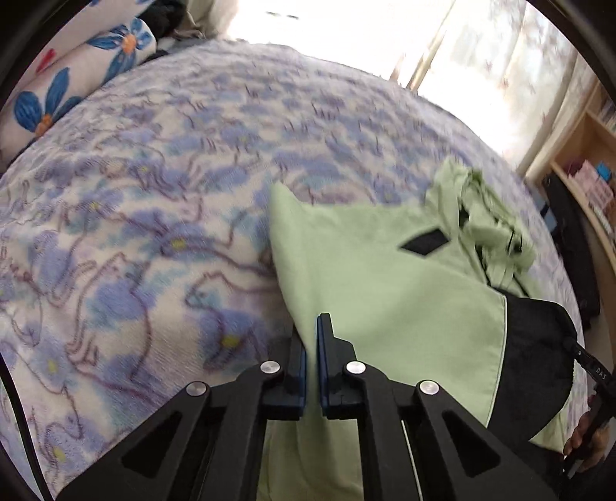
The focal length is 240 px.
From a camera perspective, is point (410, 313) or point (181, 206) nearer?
point (410, 313)

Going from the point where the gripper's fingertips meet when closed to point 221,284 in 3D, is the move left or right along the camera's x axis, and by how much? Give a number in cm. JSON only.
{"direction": "left", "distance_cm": 6.1}

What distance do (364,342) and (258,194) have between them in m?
0.166

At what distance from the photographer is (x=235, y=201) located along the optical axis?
0.212 m

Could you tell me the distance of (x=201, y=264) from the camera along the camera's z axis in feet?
0.543

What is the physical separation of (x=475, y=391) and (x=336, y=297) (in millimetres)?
157

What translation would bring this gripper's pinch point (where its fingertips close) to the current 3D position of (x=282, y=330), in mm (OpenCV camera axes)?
(-17, 12, 28)

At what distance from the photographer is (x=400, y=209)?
257mm

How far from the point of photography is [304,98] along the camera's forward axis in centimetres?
38.2

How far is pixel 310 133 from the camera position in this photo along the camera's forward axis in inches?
12.26

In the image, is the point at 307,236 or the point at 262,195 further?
the point at 262,195

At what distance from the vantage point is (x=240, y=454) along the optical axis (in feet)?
0.132

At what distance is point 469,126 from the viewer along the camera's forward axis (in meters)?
0.920

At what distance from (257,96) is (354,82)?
1.224ft

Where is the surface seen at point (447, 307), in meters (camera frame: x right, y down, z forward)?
(0.126, 0.041, 0.182)

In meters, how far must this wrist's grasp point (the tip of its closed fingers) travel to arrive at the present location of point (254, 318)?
0.043

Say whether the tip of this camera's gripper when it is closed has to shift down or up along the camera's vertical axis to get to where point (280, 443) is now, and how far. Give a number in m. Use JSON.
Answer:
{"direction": "down", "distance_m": 0.063}

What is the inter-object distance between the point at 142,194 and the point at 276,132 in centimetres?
19.6

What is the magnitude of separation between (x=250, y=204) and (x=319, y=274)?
9.8 centimetres

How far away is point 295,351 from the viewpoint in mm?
88

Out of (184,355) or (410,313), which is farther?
(410,313)

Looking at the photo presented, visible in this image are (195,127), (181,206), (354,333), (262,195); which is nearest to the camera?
(354,333)

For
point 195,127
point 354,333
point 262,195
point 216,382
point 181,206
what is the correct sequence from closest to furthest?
point 216,382
point 354,333
point 181,206
point 262,195
point 195,127

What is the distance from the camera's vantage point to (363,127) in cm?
36.7

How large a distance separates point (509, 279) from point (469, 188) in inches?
7.29

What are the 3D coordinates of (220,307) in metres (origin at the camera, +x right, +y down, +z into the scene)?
(-0.059, 0.031, 0.152)

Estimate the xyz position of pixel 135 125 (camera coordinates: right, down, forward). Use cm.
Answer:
(-24.6, -19.5, 23.0)
